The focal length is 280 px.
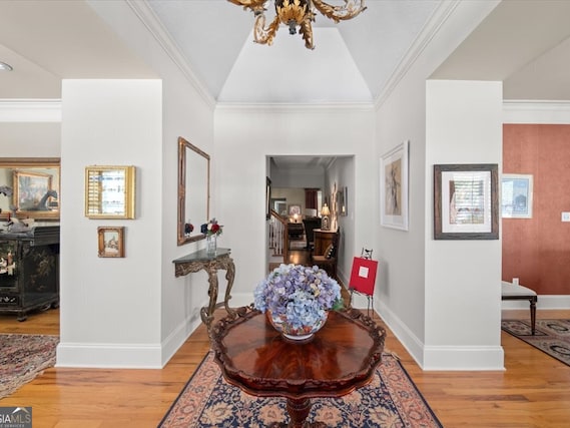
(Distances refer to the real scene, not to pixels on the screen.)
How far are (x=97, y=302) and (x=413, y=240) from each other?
3.01 m

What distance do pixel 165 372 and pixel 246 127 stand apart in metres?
3.12

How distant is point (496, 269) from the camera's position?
2503 millimetres

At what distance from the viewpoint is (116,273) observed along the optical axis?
2570mm

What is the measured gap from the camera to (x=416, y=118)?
8.91 ft

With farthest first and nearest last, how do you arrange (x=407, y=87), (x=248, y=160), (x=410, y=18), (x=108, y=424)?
(x=248, y=160) → (x=407, y=87) → (x=410, y=18) → (x=108, y=424)

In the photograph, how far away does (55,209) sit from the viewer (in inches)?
168

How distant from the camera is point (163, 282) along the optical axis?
2635 mm

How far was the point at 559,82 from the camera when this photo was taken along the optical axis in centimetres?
336

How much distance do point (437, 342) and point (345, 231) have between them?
9.73 feet

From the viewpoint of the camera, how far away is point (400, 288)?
312 centimetres

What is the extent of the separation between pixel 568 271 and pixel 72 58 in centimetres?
628

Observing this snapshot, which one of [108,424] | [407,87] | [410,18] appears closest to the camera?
[108,424]

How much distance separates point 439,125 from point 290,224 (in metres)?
7.53

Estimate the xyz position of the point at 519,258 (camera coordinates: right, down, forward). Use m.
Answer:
(3.34, 0.63, 4.00)

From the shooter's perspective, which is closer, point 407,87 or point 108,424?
point 108,424

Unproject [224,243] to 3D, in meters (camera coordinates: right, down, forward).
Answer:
(-0.87, 0.42, 4.14)

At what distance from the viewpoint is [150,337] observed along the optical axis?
2.58 m

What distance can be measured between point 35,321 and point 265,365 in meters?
3.93

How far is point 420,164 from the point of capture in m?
2.64

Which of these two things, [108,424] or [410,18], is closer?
[108,424]

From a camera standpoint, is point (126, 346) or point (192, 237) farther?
point (192, 237)

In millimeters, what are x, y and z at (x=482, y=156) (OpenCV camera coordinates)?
(1754, -509, 2500)
